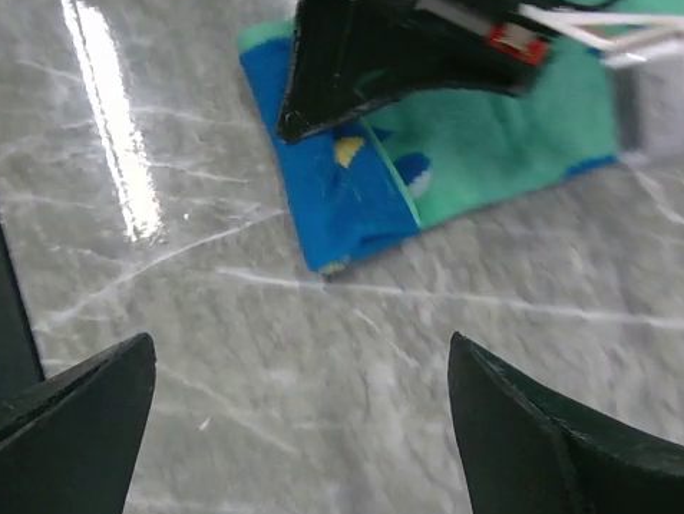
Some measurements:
Please determine how far apart point (449, 229) and point (157, 0) are. In centimetres, please. Digits only. 20.0
How far is it from point (402, 204) over to point (98, 185) (centimetres)? Digits only. 16.1
So how far away from us is point (663, 89) in this picture (centimetres)? Digits only. 19.2
At what distance from the camera does point (402, 204) appear (centimetres)? Digits only. 29.1
Looking at this photo, is point (98, 185) farther from the camera than point (627, 115)? Yes or no? yes
What is the depth value of point (449, 229) (centimetres)? Digits only. 31.2
